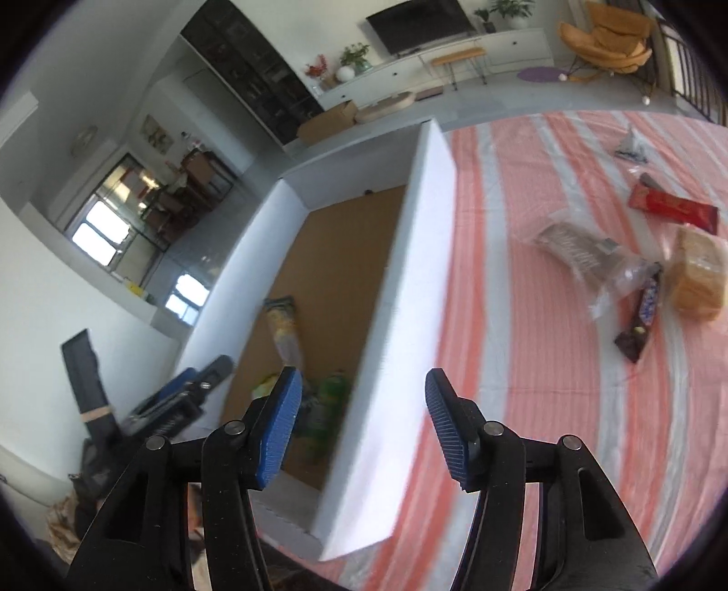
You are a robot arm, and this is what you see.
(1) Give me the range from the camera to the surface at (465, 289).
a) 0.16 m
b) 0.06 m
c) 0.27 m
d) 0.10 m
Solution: c)
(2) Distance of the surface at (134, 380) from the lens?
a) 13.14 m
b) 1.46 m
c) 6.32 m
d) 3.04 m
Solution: b)
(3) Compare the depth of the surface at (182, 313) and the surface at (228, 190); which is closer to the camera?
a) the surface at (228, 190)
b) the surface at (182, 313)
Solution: b)
